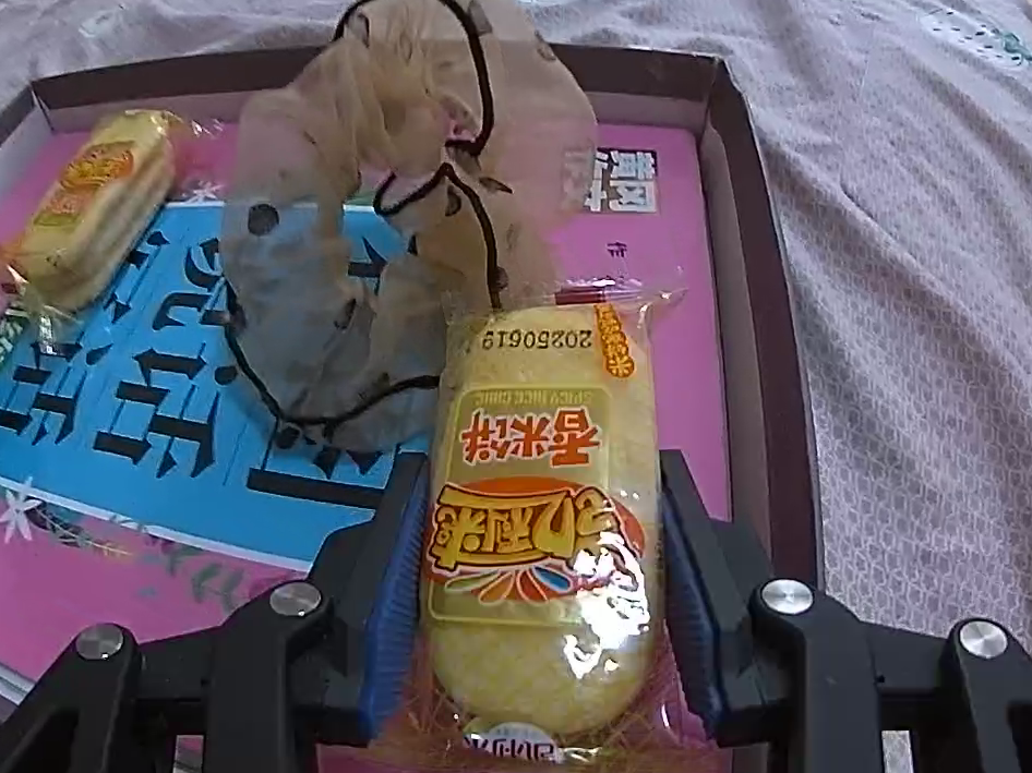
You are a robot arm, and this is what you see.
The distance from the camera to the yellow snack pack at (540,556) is 9.3 cm.
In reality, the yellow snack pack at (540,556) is 3.5 cm wide.
